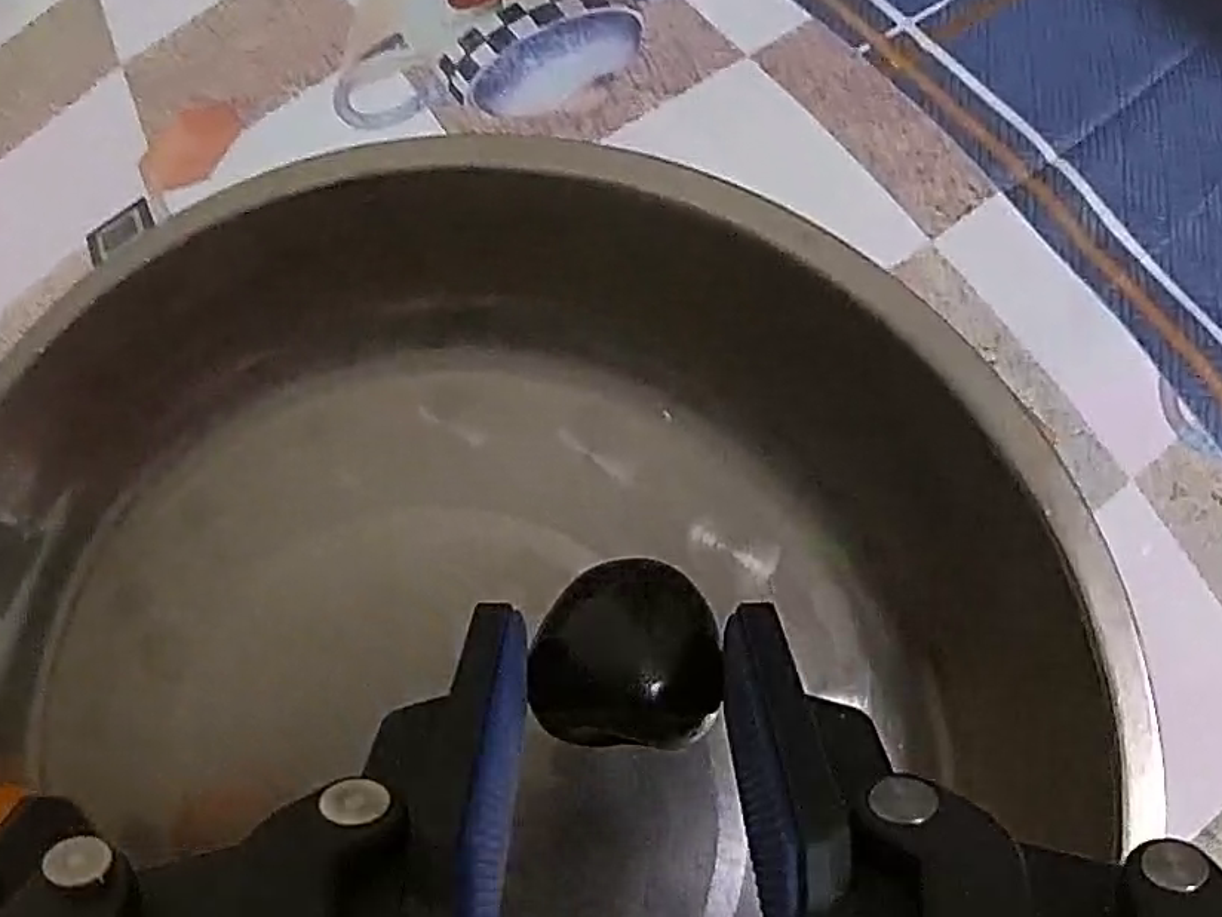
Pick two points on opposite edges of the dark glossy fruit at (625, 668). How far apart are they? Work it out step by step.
Actual size ≈ 2.6 cm
Opposite edges: (625, 558), (625, 745)
Apparent size = 745 − 558 = 187 px
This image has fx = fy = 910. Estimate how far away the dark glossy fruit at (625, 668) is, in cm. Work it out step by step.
Distance from the camera = focal length × actual size ÷ apparent size = 910 × 2.6 ÷ 187 = 12.7 cm
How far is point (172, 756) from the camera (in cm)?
15.1
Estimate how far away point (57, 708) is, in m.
0.156
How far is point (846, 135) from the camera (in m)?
0.182
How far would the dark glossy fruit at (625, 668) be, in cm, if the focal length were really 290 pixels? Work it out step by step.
Distance from the camera = focal length × actual size ÷ apparent size = 290 × 2.6 ÷ 187 = 4.0 cm
